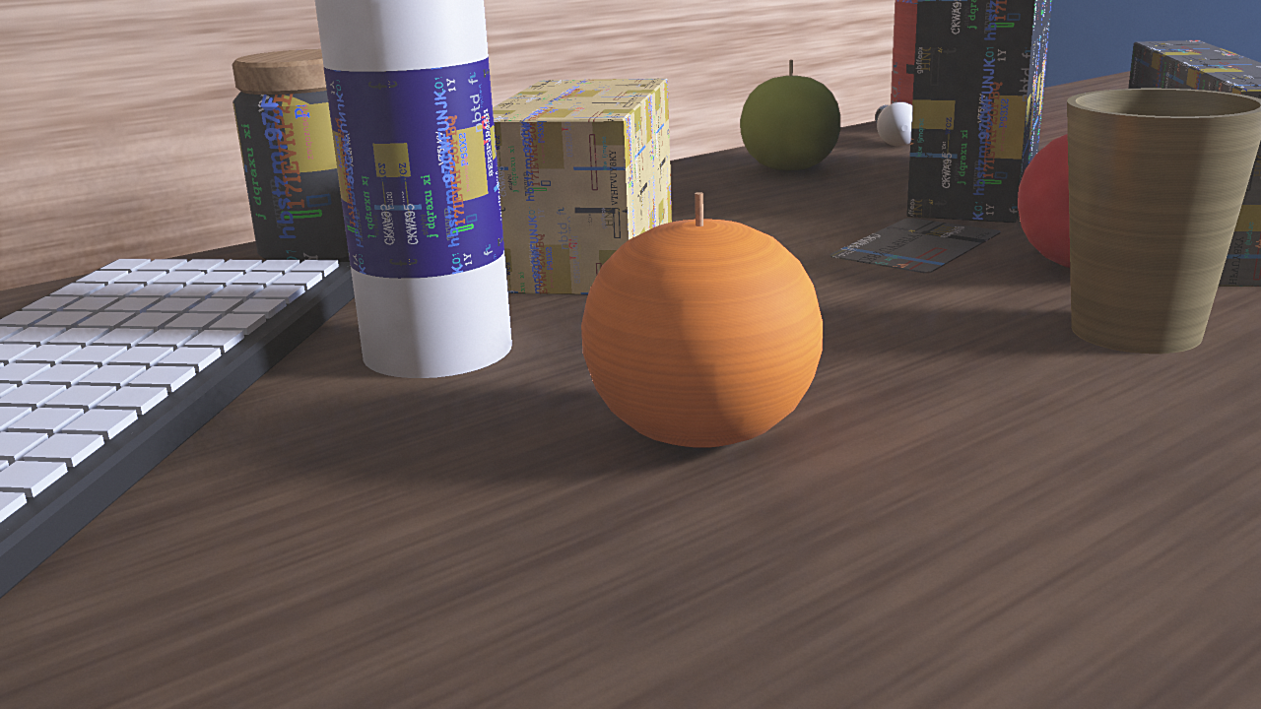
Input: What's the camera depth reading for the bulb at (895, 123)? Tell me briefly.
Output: Depth: 792 millimeters.
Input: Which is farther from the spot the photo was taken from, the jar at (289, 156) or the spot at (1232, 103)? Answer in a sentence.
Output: The more distant is the jar at (289, 156).
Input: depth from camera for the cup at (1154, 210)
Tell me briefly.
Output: Estimated at 403 millimeters.
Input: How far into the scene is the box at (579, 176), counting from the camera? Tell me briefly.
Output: Close to 500 millimeters.
